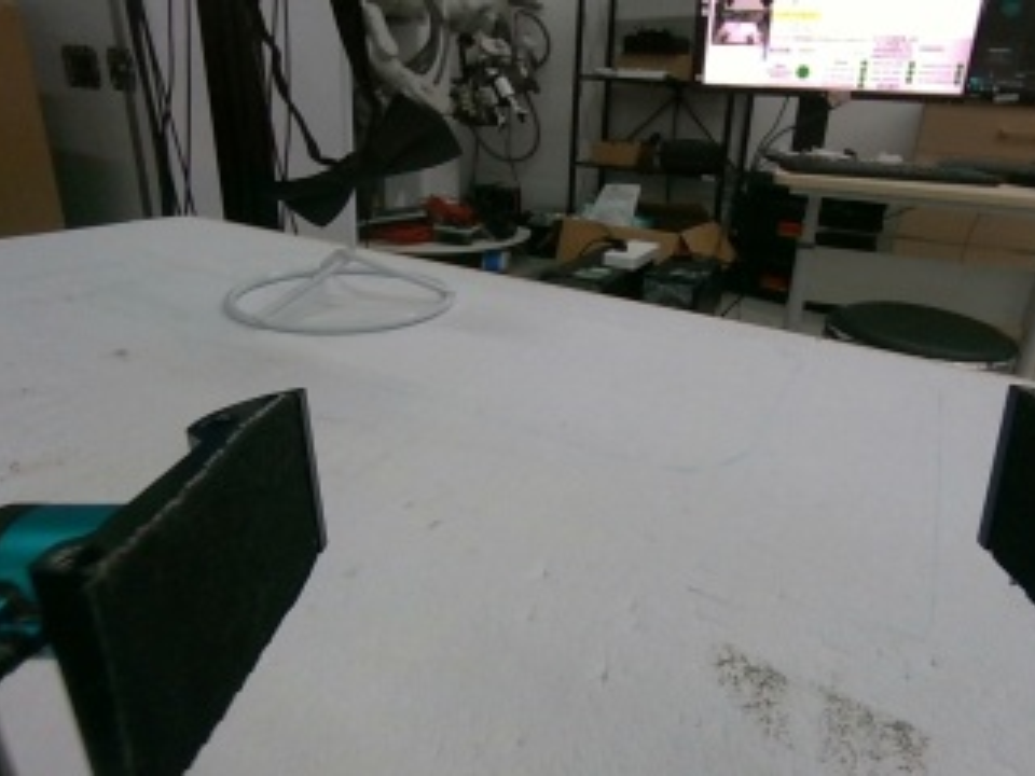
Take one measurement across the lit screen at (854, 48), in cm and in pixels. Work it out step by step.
True span: about 57.6 cm
Edge pixels: (706, 48), (971, 48)
Span in pixels = 971 - 706 = 265 px
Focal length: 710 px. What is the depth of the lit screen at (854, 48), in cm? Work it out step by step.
Depth = focal length * true span / span in pixels = 710 * 57.6 / 265 = 154.3 cm
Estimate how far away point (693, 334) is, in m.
0.425
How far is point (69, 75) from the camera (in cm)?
192.7
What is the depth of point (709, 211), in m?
3.061
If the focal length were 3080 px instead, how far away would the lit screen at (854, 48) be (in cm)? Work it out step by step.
Depth = focal length * true span / span in pixels = 3080 * 57.6 / 265 = 669.5 cm
